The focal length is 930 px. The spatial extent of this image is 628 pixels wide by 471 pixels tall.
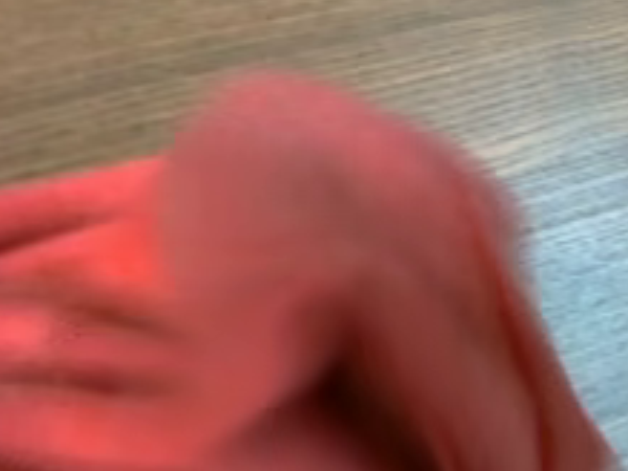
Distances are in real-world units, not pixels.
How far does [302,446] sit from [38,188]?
0.295ft

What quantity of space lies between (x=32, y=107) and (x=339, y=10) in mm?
92

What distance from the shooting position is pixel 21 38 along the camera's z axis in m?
0.253

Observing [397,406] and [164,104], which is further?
[164,104]

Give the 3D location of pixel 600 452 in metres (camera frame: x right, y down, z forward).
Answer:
(0.089, 0.067, 0.277)

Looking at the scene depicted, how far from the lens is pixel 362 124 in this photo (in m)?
0.269

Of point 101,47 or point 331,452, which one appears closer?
point 331,452

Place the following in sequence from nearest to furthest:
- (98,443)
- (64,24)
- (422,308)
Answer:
1. (98,443)
2. (422,308)
3. (64,24)

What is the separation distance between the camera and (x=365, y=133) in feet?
0.874

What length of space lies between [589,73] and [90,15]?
0.517 ft

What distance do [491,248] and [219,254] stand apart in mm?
87

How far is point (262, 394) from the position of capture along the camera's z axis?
0.212m

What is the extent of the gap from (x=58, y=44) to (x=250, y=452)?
11.9cm

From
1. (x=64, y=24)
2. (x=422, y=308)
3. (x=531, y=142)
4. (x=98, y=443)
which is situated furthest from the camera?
(x=531, y=142)

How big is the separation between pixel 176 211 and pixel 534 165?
12.0 cm

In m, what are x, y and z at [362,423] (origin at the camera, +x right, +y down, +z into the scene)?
(0.012, 0.044, 0.216)

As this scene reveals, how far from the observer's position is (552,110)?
0.298m

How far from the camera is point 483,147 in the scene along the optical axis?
0.287 metres

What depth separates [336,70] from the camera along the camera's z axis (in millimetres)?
278

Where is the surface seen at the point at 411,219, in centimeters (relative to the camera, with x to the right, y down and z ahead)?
(2.7, -0.4, 24.7)

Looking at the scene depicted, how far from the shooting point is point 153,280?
22.4 cm

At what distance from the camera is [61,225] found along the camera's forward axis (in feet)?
0.760

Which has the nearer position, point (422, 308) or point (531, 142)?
point (422, 308)
